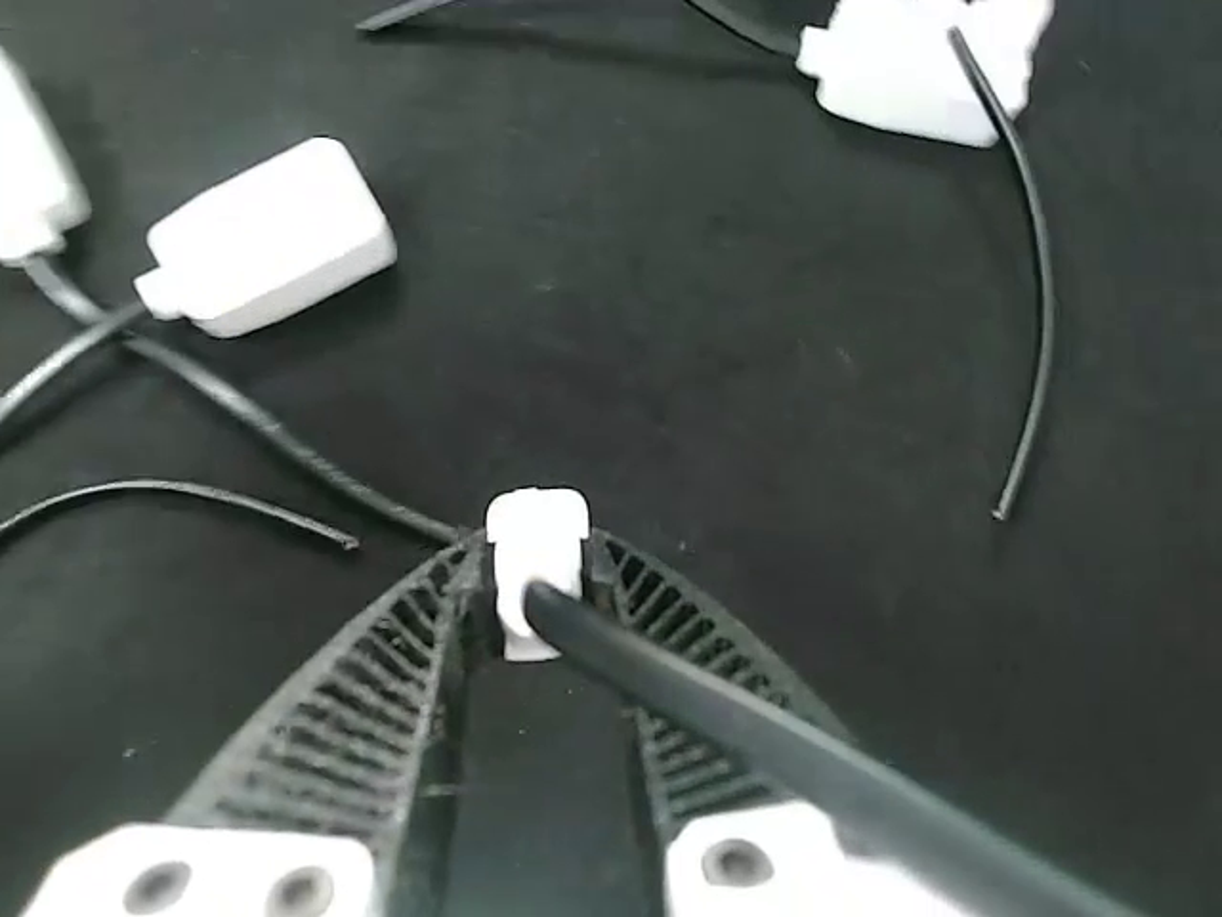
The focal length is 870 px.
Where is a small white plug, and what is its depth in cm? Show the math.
Pixel: (537, 526)
Edge pixels: (495, 574), (590, 574)
Apparent span = 590 - 495 = 95 px
Actual span ~ 1.4 cm
Distance from the camera = focal length * actual span / apparent span = 870 * 1.4 / 95 = 12.8 cm
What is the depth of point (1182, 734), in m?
0.202
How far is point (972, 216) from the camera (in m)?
0.231
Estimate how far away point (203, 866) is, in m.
0.073
